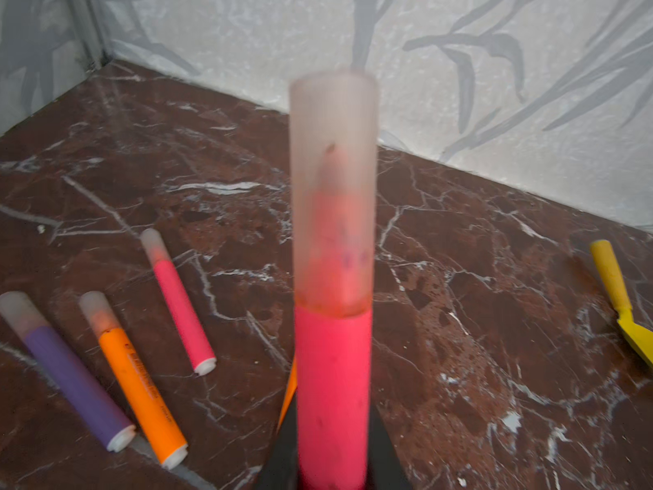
What is the distance between the camera and the spot at pixel column 457, row 447, in cm?
22.6 centimeters.

From the camera, how far is the spot at pixel column 449, row 392, in cm?
25.1 centimeters.

Which is more close to camera, the spot at pixel column 9, row 397 or the spot at pixel column 190, row 175?
The spot at pixel column 9, row 397.

Give me the depth of the spot at pixel column 219, row 133. I need it in cm.
37.7 centimeters.

Quick check: how far is the spot at pixel column 449, row 392 from the spot at pixel column 9, row 397, in cm?
32.4 centimeters.

